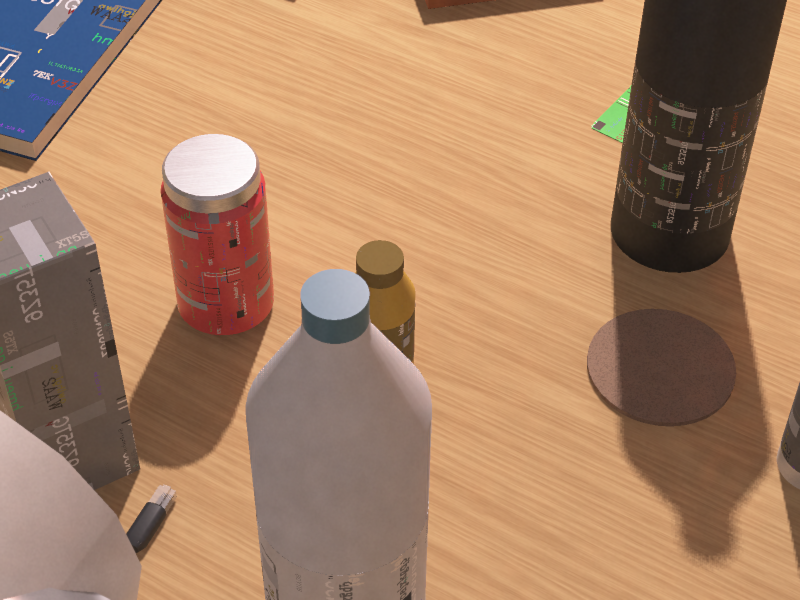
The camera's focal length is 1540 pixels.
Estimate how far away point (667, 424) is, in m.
1.012
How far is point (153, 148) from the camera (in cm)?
119.1
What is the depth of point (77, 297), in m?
0.853
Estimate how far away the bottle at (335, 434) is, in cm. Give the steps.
Physical size: about 8.4 cm
Endpoints: (248, 434), (430, 434)
Apparent size = 430 - 248 = 182 px
Depth = focal length * physical size / apparent size = 1540 * 8.4 / 182 = 71.1 cm
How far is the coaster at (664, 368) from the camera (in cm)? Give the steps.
Physical size: about 10.0 cm
Endpoints: (587, 368), (735, 368)
Apparent size = 735 - 587 = 148 px
Depth = focal length * physical size / apparent size = 1540 * 10.0 / 148 = 104.1 cm
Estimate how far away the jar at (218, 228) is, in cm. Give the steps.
Physical size: about 14.0 cm
Endpoints: (205, 135), (234, 333)
Apparent size = sqrt((234 - 205)^2 + (333 - 135)^2) = 200 px
Depth = focal length * physical size / apparent size = 1540 * 14.0 / 200 = 107.8 cm
